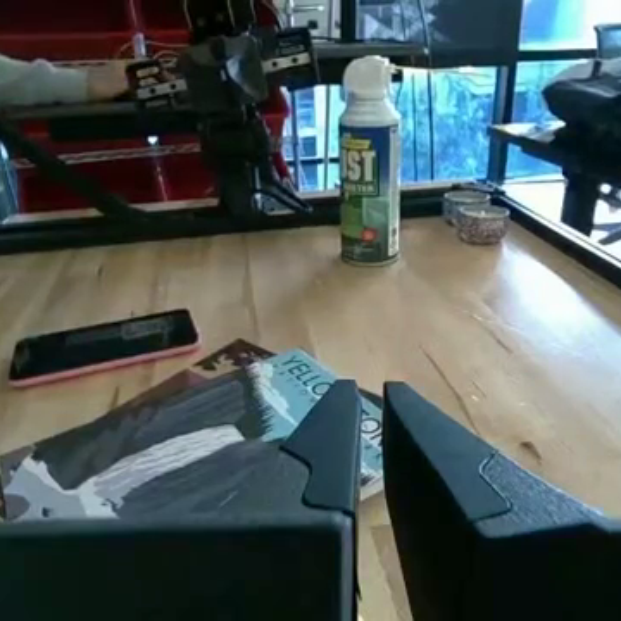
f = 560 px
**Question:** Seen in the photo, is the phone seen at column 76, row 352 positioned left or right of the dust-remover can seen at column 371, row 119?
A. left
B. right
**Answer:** A

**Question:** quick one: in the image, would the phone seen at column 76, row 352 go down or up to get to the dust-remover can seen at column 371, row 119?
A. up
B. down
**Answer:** A

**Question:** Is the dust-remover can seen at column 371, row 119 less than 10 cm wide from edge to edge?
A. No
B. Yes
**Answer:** B

